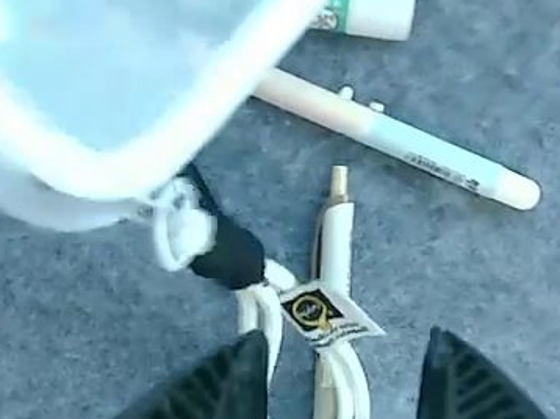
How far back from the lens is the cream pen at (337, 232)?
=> around 9.7 in
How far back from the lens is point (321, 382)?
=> around 9.9 in
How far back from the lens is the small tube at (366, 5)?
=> around 9.4 in
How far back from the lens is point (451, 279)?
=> around 10.0 in
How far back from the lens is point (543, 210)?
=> around 9.9 in
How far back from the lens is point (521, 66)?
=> around 10.0 in
